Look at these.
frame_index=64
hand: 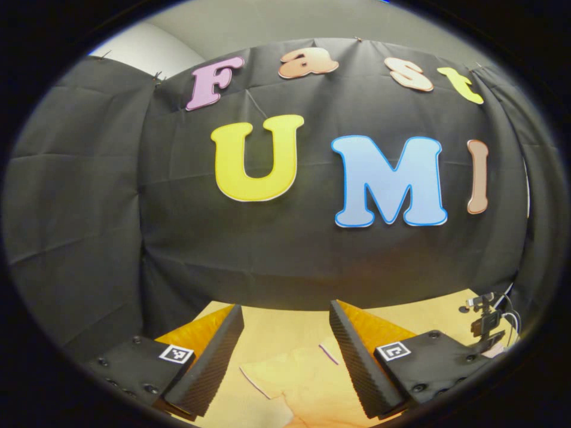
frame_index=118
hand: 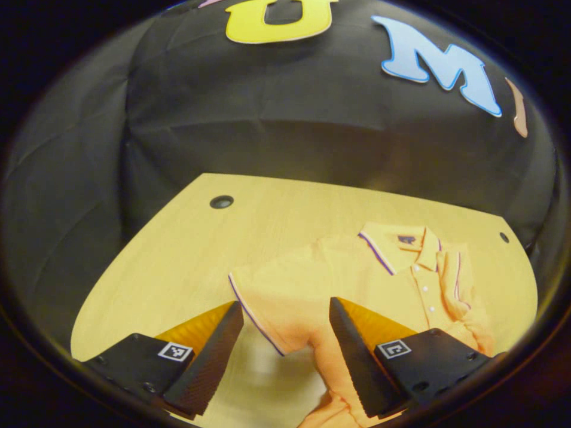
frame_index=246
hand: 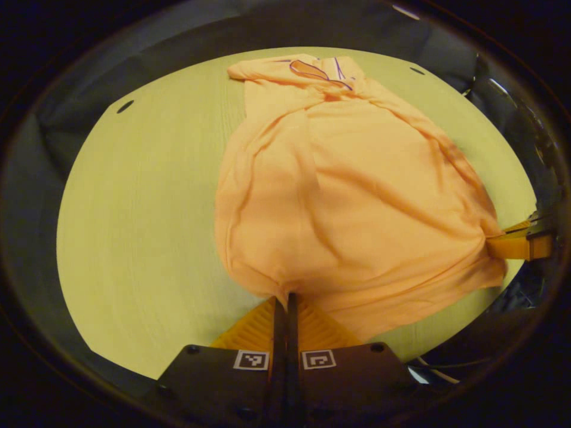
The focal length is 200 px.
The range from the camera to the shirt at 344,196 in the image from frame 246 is 6.6 inches.
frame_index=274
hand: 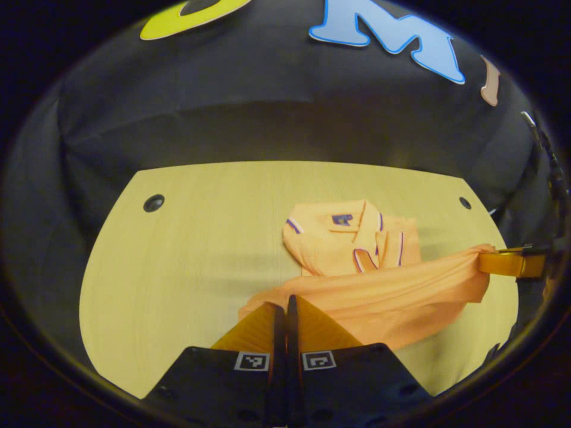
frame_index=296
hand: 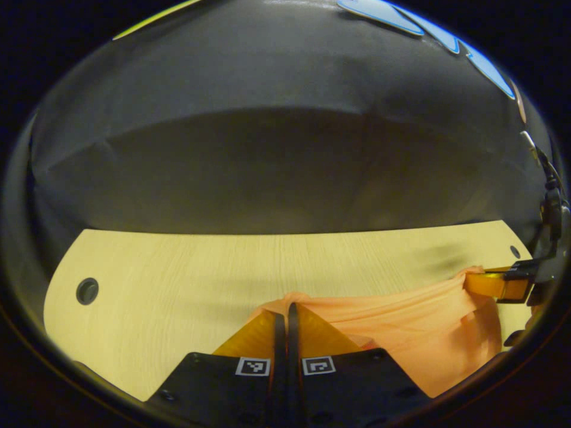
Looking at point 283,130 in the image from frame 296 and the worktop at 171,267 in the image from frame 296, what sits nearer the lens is point 283,130 in the image from frame 296.
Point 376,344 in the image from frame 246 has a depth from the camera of 2.5 inches.
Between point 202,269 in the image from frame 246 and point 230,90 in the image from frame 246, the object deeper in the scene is point 230,90 in the image from frame 246.
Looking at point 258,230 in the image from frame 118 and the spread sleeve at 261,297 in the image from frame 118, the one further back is point 258,230 in the image from frame 118.
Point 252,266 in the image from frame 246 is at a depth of 5.9 inches.
